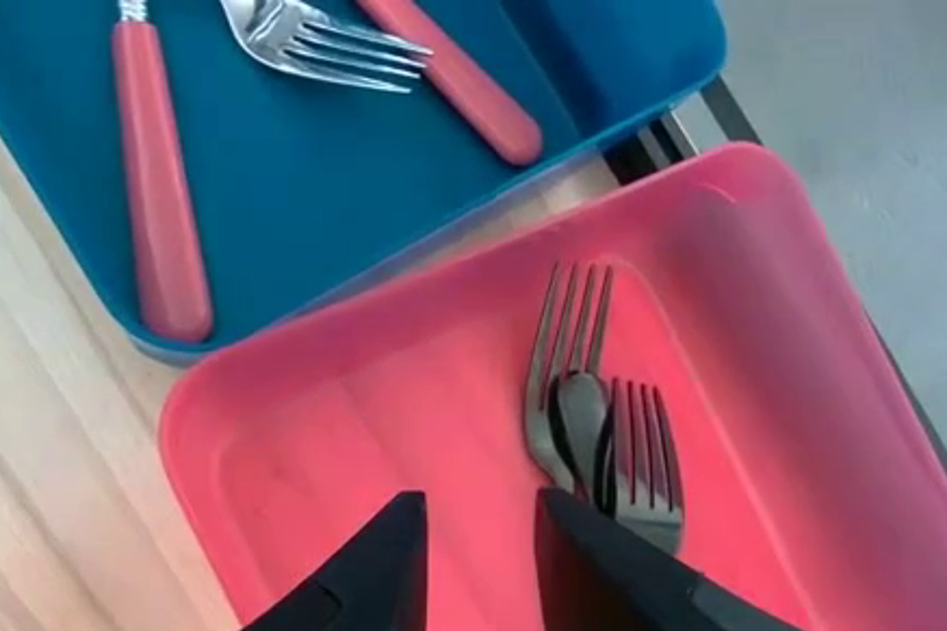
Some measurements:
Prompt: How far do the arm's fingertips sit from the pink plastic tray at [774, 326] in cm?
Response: 15.9 centimetres

